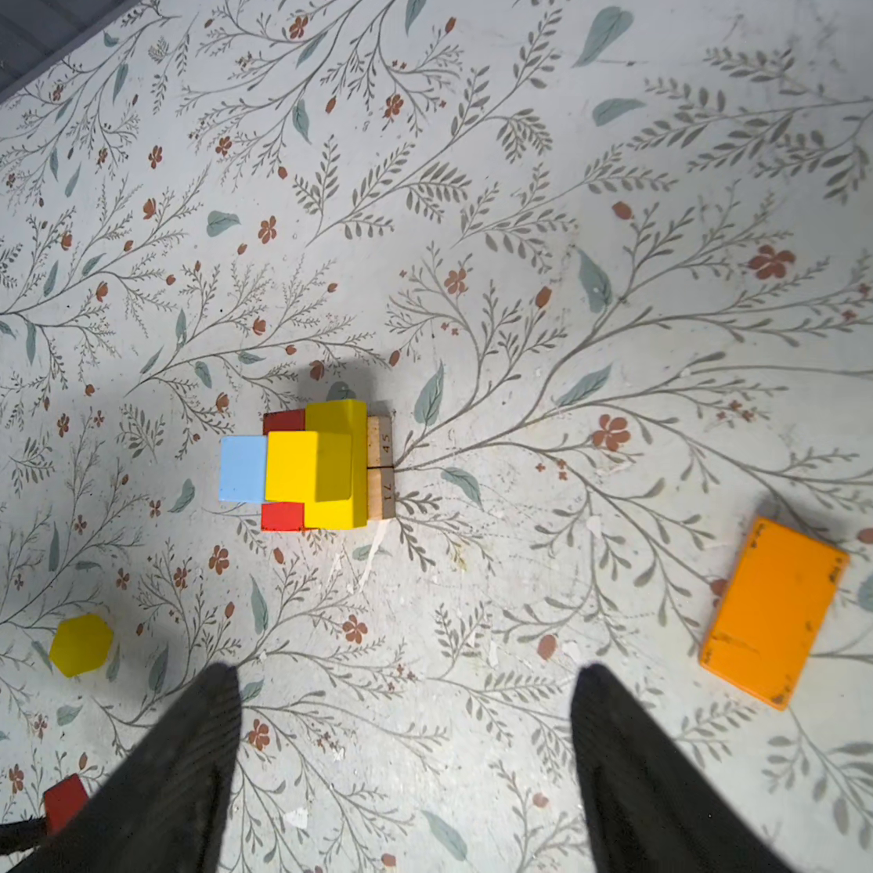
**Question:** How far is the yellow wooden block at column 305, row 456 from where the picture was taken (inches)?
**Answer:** 9.4 in

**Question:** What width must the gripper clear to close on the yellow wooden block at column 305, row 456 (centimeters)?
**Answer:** 3.8 cm

